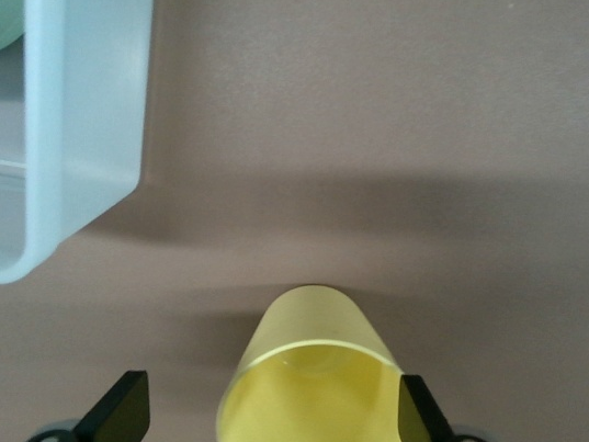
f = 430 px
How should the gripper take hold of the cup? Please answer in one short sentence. It should close gently on opposite sides of the cup to avoid squashing it.
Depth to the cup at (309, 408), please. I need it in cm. 20.8 cm.
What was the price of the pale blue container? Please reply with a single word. Unknown
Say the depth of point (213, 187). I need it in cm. 21.6 cm.
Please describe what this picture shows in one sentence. A yellow cup lies between two black gripper fingers on a brownish-grey surface, with part of a pale blue container visible at the upper left.
